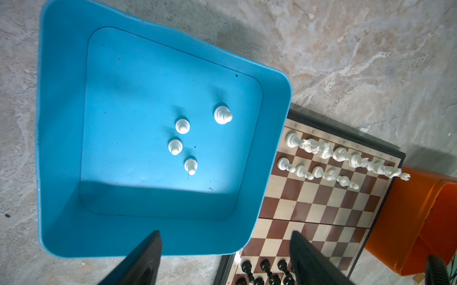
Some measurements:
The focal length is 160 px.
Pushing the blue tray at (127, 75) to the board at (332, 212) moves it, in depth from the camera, farther
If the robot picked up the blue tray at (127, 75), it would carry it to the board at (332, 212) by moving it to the right in the frame.
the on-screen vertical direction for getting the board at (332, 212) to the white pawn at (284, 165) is up
